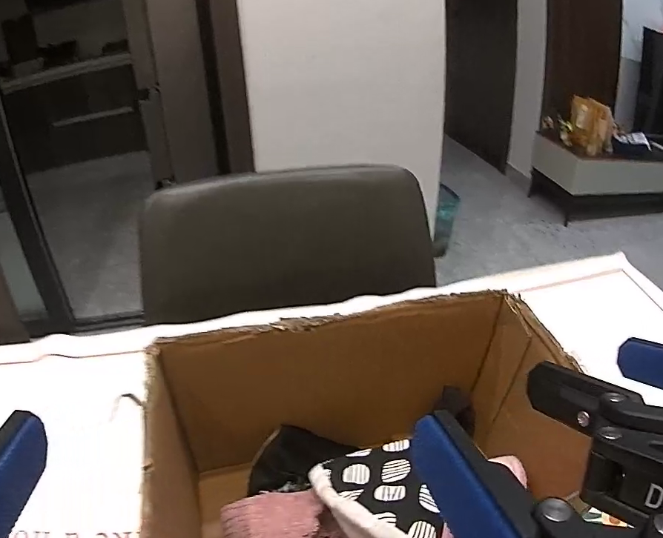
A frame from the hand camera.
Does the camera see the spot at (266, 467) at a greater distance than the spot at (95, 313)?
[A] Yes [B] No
B

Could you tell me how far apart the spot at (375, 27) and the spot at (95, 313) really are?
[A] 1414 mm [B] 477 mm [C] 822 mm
A

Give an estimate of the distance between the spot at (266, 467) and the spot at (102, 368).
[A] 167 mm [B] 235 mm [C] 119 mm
B

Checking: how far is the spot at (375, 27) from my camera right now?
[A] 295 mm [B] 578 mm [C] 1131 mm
C

